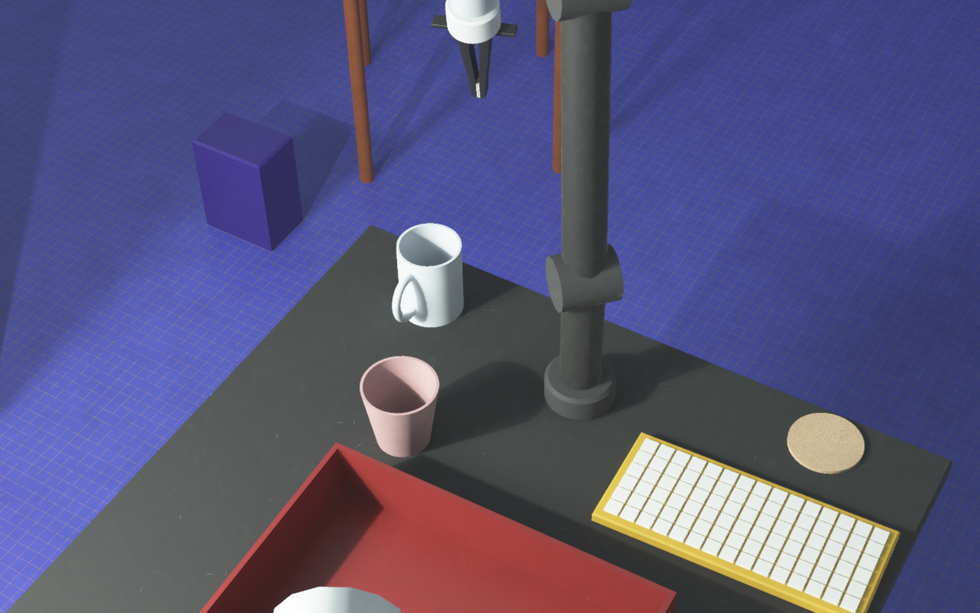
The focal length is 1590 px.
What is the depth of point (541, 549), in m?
1.633
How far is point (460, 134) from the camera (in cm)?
323.1
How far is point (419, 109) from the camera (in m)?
3.288
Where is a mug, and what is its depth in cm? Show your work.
Location: (429, 285)
Edges: (427, 224), (427, 326)
Size in the image = 326 - 224 = 102 px
Physical size ≈ 12.4 cm
Distance from the camera = focal length × physical size / size in the image = 1590 × 12.4 / 102 = 193.3 cm
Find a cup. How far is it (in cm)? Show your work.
Location: (400, 395)
Edges: (399, 356), (399, 456)
Size in the image = 456 - 356 = 100 px
Physical size ≈ 11.1 cm
Distance from the camera = focal length × physical size / size in the image = 1590 × 11.1 / 100 = 176.5 cm
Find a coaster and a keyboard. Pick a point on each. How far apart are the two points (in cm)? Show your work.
Coaster: at (825, 443), depth ≈ 179.2 cm
Keyboard: at (747, 528), depth ≈ 169.5 cm
Offset across the image ≈ 13.2 cm
Depth offset = 179.2 - 169.5 = 9.7 cm
Total distance = √(offset across the image² + depth offset²) = √(13.2² + 9.7²) = 16.4 cm
